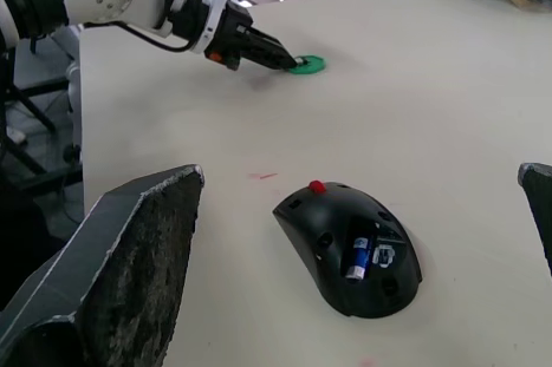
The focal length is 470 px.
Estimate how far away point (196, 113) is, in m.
0.453
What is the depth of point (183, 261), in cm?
8.8
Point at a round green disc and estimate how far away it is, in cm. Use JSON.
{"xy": [312, 65], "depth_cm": 53.9}
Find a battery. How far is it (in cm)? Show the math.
Pixel: (362, 248)
Edge pixels: (354, 279), (365, 238)
Apparent size = √((365 - 354)² + (279 - 238)²) = 42 px
True size ≈ 2.4 cm
Distance from the camera = focal length × true size / apparent size = 470 × 2.4 / 42 = 26.9 cm
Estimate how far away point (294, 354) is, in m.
0.229
